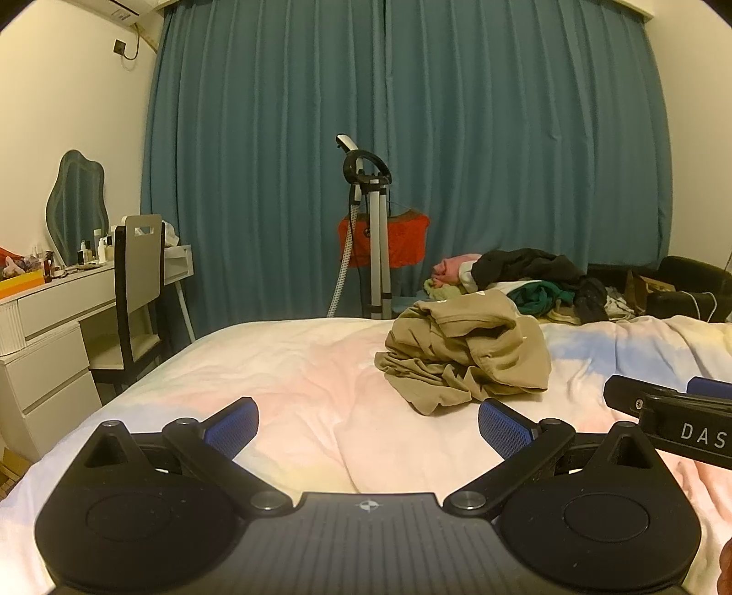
What distance is pixel (199,59) from the camera at?
Around 135 cm.
What distance is pixel (561,192) from the camera at?
Around 148 cm.
What distance is pixel (551,154) from the camera at?
Around 143 cm.
What distance is pixel (594,197) from the camera at?
Around 145 cm.
What distance is pixel (583,82) from the camera at?
Around 124 cm.
What distance is pixel (246,385) from the camera at?
Around 44 cm.
How much is the distance from pixel (551,154) to pixel (194,331)?
Around 219 cm.
Report the depth value at pixel (194,331).
Around 181 cm.
